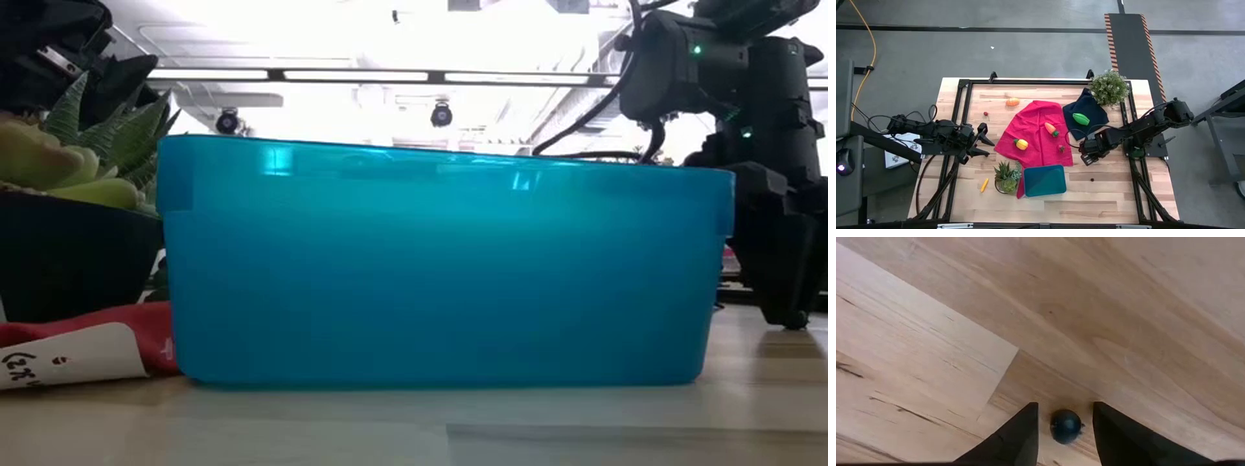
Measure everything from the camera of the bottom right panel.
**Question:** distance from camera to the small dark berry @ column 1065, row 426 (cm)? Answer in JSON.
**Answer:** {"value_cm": 11.0}

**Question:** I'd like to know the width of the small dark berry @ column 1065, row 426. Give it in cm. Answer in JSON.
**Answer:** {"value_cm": 1.6}

